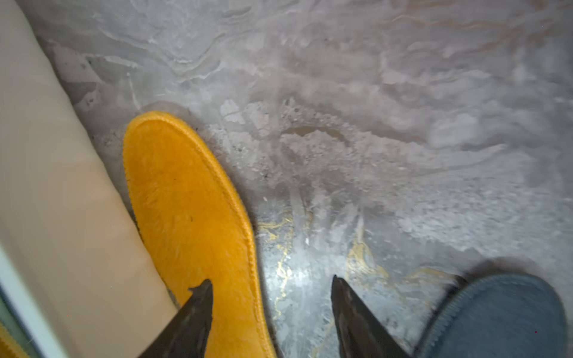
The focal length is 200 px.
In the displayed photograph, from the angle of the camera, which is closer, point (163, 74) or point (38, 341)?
point (38, 341)

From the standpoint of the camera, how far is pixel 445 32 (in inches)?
4.09

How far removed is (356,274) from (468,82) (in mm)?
119

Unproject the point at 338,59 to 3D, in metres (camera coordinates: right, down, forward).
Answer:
(0.036, -0.061, 0.112)

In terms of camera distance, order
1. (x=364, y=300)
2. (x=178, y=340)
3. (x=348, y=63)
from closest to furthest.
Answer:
1. (x=178, y=340)
2. (x=348, y=63)
3. (x=364, y=300)

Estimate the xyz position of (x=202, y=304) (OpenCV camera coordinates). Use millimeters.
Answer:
(-29, 47, 80)

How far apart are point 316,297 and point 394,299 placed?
49 millimetres

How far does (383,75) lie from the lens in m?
0.110

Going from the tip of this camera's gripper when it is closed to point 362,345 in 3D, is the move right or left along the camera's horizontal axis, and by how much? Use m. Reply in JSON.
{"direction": "right", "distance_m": 0.028}

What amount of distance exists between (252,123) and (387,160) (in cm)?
8.3

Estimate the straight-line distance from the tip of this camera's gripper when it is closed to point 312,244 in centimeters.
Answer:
4.4

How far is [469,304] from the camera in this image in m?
0.117

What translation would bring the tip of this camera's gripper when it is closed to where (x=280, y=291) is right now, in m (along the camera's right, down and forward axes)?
(0.003, 0.024, 0.044)

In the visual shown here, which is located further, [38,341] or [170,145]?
[170,145]

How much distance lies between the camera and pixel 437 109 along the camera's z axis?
10.9 centimetres

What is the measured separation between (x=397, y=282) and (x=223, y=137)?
141mm

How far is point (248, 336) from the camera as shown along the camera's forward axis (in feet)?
0.457

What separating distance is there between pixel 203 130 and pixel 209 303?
0.300 feet

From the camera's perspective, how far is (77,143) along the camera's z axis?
0.122 metres

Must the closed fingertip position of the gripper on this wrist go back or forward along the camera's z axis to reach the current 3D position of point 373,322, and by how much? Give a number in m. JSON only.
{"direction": "back", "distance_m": 0.029}

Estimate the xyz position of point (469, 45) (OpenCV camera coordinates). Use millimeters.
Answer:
(101, -63, 103)

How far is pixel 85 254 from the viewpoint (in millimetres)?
99

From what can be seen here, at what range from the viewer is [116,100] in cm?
13.4

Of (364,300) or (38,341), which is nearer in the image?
(38,341)

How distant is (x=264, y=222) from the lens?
0.133 metres

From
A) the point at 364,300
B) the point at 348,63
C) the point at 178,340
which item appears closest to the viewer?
the point at 178,340

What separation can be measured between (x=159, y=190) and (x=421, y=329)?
191mm
